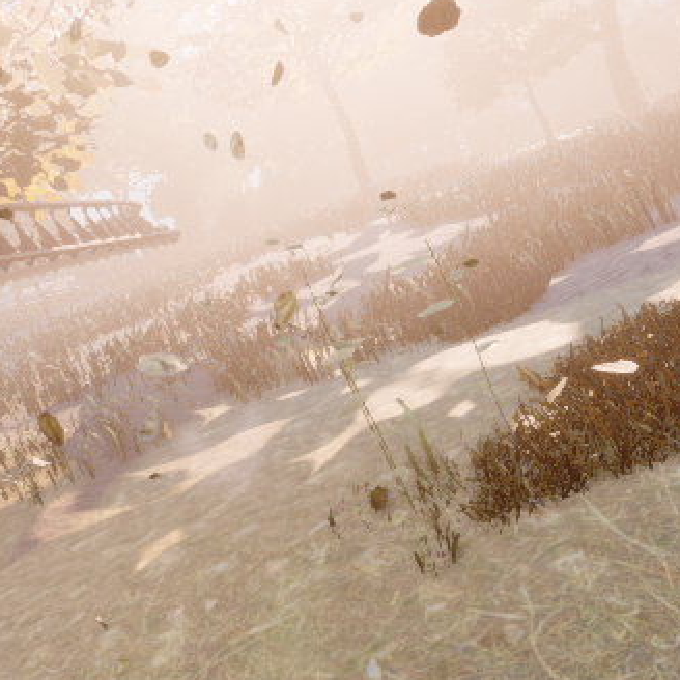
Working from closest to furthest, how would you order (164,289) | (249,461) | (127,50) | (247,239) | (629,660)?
(629,660) < (249,461) < (127,50) < (164,289) < (247,239)

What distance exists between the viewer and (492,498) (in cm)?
634

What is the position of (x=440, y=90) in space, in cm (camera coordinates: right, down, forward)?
(946, -2513, 6759)

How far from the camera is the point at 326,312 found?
23065 mm

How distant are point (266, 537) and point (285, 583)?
1352 millimetres

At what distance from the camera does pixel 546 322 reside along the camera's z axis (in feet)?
43.6

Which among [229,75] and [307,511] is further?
[229,75]

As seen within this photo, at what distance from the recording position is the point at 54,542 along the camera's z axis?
12.3 meters

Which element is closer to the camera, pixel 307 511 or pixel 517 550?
pixel 517 550

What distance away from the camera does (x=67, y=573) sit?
33.6ft

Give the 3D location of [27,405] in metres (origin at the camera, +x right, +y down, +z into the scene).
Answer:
(-11.14, 2.31, 22.16)

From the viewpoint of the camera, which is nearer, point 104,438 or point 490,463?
point 490,463

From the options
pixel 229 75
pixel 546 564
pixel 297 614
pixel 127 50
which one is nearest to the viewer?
pixel 546 564

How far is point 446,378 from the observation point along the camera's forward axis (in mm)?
12229

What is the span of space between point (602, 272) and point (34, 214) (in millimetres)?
16439

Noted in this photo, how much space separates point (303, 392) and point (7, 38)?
10.8 m

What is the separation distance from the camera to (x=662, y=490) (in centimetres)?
596

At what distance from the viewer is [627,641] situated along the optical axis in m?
4.60

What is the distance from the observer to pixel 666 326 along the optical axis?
9.07m

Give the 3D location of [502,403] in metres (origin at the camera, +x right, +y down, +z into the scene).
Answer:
(2.10, 0.82, 9.58)

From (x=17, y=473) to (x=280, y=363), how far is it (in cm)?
786

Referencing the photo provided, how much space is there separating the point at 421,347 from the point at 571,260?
546 cm

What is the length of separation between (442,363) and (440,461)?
5.29 m
